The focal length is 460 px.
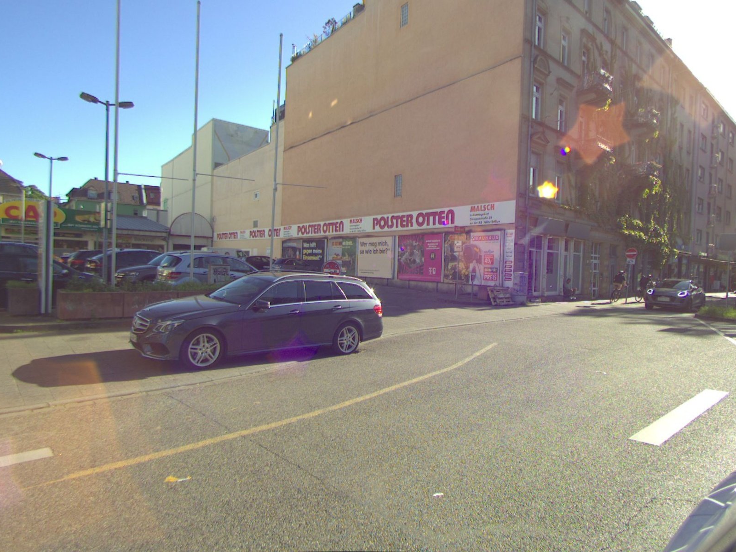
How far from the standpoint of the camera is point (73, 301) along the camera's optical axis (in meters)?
9.46

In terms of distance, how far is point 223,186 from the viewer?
5415 cm

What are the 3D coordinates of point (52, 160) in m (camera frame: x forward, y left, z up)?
(24.58, 17.47, 6.16)

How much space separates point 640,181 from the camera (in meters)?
30.3

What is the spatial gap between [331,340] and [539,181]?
1766 cm

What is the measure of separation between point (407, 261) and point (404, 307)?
10530 mm

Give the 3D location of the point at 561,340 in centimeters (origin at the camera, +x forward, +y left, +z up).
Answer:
(1066, -443, -142)

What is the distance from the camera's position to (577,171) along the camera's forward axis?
24884 mm

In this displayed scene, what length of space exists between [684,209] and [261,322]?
42577mm

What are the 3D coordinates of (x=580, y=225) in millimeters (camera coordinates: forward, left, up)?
(25302, -11588, 2668)

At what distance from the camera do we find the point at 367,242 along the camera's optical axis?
3000cm

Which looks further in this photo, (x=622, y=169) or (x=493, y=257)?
(x=622, y=169)

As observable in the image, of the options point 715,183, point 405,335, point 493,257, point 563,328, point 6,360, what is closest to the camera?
point 6,360

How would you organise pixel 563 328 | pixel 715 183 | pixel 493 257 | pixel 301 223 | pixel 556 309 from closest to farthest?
pixel 563 328 → pixel 556 309 → pixel 493 257 → pixel 301 223 → pixel 715 183

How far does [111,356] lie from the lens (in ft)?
24.1

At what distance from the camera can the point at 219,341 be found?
7.23m

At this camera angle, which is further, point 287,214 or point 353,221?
point 287,214

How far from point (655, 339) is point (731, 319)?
8.00 m

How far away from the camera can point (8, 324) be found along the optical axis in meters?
8.62

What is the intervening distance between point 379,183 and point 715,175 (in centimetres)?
3743

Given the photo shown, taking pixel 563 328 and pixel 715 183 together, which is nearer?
pixel 563 328

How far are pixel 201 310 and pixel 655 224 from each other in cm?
3470

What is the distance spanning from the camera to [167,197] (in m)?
75.8
